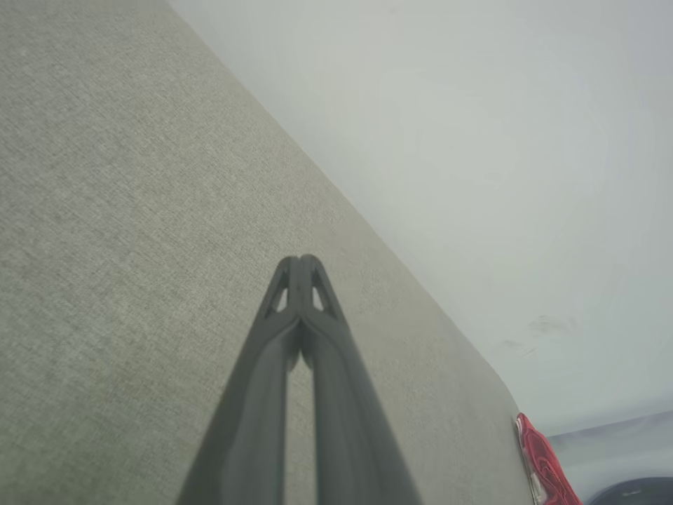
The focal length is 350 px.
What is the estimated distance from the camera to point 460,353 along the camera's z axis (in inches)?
20.30

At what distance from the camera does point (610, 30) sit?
0.491 metres

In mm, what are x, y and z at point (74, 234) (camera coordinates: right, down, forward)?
(-126, -9, 154)

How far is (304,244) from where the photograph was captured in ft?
1.010

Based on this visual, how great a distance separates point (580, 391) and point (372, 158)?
0.906 metres

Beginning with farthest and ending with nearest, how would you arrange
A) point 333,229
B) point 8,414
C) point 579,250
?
point 579,250, point 333,229, point 8,414

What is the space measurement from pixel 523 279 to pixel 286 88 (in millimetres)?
630

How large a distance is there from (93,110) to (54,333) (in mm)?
138

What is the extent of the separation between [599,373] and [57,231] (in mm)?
1185

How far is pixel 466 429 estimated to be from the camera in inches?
15.73

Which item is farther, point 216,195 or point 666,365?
point 666,365

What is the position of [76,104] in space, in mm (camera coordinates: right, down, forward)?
(-154, -88, 185)

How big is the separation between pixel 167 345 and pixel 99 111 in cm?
15.1

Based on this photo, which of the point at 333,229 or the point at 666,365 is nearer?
the point at 333,229

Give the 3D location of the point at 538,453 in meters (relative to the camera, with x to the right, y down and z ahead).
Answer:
(0.298, 0.298, 0.521)

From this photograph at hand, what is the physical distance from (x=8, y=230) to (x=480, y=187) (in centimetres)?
66.8

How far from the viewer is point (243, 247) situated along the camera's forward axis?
0.796ft

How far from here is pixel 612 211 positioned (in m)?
0.658

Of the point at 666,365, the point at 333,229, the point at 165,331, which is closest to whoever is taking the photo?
the point at 165,331

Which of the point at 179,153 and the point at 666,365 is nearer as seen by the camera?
the point at 179,153

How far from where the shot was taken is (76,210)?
0.159 metres

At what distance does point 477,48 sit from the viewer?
514 millimetres

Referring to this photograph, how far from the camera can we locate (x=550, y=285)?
0.774 metres
